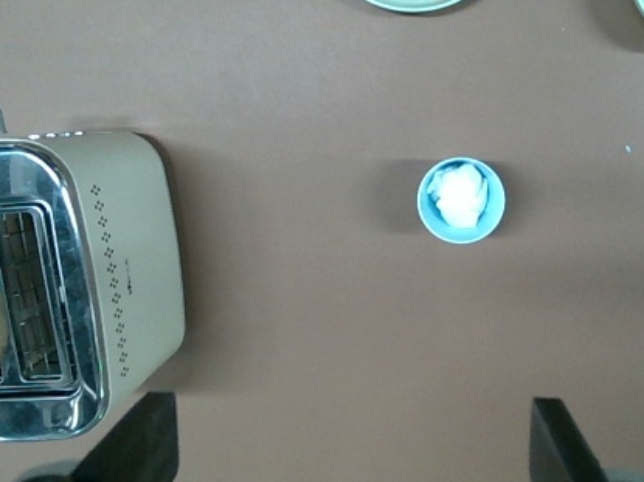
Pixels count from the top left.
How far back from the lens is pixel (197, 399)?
approx. 0.705 m
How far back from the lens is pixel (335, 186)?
approx. 0.621 m
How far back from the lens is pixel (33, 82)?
approx. 0.659 m
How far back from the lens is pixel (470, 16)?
approx. 0.557 m
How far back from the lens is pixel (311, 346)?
approx. 0.665 m
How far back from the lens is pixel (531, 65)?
approx. 0.556 m
